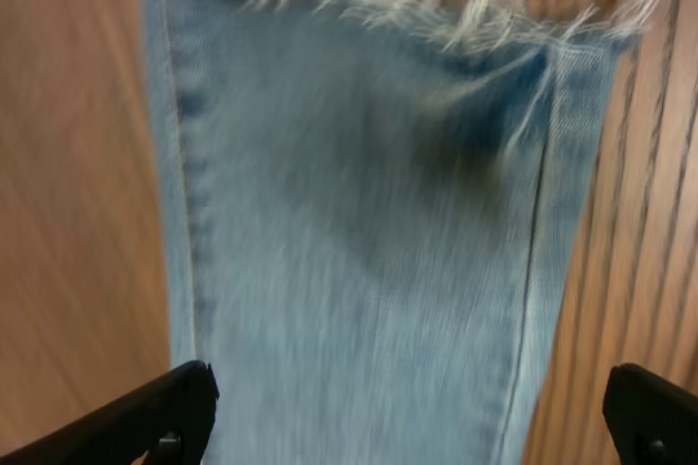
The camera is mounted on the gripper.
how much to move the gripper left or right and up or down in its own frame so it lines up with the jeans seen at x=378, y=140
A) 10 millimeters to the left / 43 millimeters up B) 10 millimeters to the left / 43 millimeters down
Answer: A
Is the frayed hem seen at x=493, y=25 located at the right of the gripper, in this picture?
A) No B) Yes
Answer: B
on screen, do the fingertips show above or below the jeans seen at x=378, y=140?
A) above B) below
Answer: B
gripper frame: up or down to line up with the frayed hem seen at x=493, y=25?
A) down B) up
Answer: B
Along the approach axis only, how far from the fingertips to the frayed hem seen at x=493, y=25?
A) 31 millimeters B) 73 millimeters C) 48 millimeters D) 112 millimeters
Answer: C
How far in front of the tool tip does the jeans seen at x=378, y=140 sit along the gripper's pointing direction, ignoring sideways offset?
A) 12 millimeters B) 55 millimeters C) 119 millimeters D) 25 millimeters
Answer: B
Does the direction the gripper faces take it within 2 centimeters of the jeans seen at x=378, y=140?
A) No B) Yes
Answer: A
